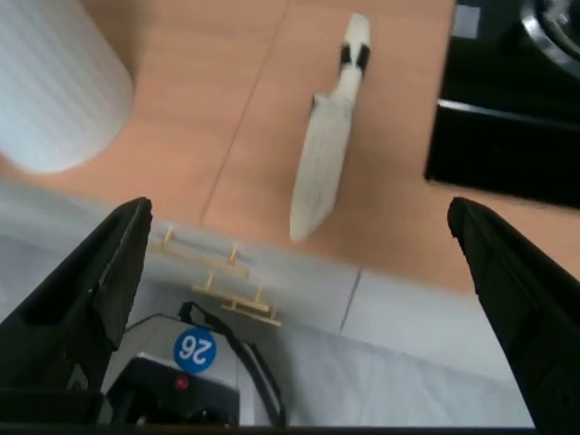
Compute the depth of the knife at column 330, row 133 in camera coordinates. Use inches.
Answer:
I'd say 14.8in.
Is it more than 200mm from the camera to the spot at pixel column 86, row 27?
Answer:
Yep.
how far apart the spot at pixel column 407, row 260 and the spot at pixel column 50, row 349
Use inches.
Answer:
Somewhere around 12.3in.
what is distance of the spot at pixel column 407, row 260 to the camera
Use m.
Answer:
Looks like 0.346m.
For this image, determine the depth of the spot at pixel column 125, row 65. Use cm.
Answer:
Close to 43.8cm.
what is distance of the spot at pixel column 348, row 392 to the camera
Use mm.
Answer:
About 1023mm from the camera.
